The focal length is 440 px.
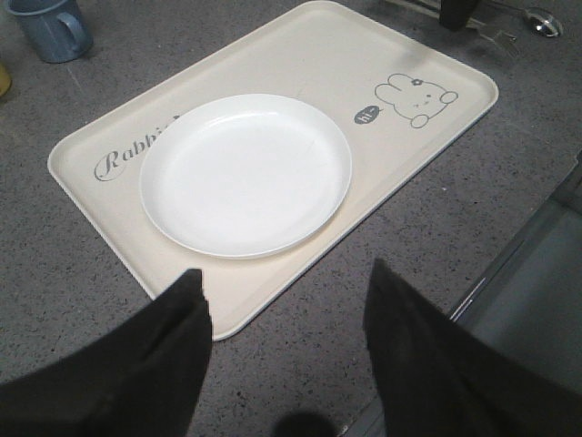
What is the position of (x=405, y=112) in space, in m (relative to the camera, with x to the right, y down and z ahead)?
(0.110, -0.084, 0.436)

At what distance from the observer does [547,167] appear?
15.11 inches

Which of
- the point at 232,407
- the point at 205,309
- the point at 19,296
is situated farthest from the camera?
the point at 19,296

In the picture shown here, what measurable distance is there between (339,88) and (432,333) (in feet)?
1.334

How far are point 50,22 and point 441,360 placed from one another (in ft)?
1.786

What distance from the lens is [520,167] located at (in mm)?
387

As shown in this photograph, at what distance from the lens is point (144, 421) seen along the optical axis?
0.247ft

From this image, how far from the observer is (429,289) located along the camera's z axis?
325 mm

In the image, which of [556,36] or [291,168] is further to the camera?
[556,36]

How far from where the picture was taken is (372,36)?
516 millimetres

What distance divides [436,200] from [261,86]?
222mm

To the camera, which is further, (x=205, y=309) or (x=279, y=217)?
(x=279, y=217)

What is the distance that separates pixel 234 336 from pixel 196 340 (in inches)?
8.89

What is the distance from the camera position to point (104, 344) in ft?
0.256

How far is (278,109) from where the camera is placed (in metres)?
0.440

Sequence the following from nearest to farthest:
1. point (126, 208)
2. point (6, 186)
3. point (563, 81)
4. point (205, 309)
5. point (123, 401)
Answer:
point (123, 401), point (205, 309), point (126, 208), point (6, 186), point (563, 81)

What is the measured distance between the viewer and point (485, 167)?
1.278ft

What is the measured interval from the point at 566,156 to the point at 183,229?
33.4 centimetres

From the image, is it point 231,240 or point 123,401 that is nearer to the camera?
point 123,401

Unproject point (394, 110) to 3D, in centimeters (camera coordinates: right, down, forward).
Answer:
(10.1, -8.6, 43.9)

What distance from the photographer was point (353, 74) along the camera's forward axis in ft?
1.567

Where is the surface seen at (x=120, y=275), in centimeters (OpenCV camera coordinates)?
(-13.4, 6.0, 35.2)

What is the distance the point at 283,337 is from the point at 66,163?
0.270 m
